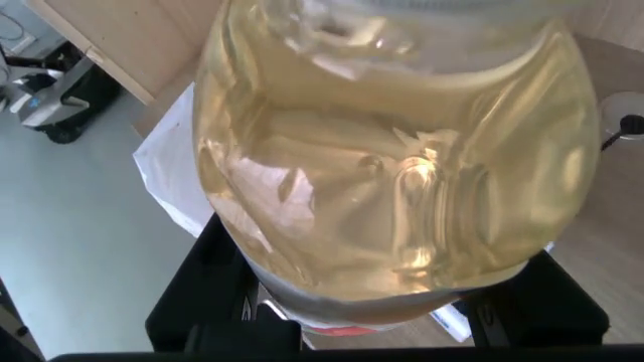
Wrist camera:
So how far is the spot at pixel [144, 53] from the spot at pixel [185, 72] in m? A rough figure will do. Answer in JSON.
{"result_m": 0.08}
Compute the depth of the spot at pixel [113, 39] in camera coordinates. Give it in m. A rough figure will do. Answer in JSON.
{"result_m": 0.52}
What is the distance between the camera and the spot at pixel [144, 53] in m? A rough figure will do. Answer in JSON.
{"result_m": 0.56}
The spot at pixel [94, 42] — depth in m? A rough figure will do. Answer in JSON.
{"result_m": 0.51}
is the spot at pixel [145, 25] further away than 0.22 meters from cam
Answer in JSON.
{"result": true}
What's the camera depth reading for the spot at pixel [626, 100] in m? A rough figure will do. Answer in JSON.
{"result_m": 0.35}
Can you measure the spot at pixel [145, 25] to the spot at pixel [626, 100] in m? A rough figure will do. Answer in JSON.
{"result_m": 0.66}
